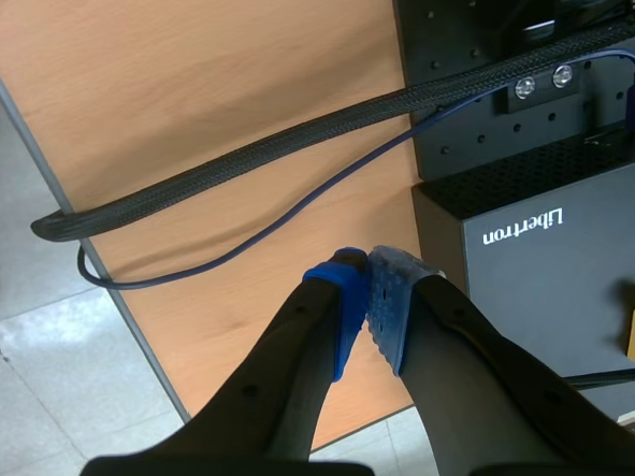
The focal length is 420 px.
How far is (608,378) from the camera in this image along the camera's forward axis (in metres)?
0.20

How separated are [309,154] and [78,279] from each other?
0.95 meters

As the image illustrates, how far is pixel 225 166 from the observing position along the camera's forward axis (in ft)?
0.86

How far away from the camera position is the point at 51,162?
0.27m

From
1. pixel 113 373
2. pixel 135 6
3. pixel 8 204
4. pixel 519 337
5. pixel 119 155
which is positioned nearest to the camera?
pixel 135 6

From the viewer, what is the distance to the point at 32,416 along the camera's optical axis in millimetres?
1156

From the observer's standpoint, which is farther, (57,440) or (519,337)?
(57,440)

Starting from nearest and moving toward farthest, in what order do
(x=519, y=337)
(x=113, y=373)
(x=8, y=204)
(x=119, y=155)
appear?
(x=119, y=155) < (x=519, y=337) < (x=8, y=204) < (x=113, y=373)

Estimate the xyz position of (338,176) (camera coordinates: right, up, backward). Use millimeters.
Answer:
(15, 43, -302)

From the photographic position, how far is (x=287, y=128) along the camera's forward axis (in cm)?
28.6

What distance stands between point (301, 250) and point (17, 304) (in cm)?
101.4

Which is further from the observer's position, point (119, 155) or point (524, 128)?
point (524, 128)

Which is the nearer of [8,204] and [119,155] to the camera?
[119,155]

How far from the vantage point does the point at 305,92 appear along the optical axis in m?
0.28

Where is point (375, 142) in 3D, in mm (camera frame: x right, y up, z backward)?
(41, 68, -302)

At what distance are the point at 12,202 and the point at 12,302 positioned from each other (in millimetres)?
255

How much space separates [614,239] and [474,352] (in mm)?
275

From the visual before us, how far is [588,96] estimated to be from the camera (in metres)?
0.31

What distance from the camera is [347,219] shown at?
1.055ft

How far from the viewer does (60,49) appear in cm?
24.5

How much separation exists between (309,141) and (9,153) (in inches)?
36.27

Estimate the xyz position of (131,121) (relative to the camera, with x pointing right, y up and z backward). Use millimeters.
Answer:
(-115, 72, -266)

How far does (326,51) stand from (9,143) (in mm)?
909
